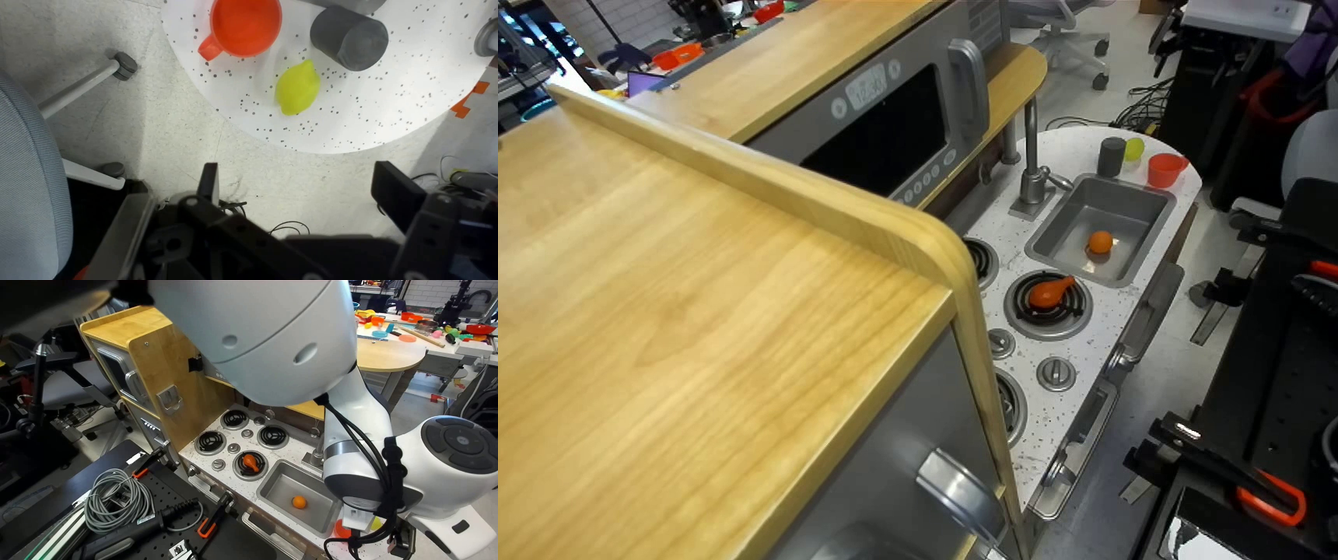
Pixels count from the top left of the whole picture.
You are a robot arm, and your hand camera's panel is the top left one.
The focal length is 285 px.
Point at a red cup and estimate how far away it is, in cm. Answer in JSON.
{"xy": [245, 28], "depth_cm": 23.8}
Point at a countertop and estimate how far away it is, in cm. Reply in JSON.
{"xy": [365, 126], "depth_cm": 35.0}
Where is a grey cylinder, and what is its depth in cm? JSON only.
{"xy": [346, 37], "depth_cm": 22.3}
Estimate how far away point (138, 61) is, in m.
0.756
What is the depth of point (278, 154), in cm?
101.4
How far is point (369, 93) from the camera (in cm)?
32.6
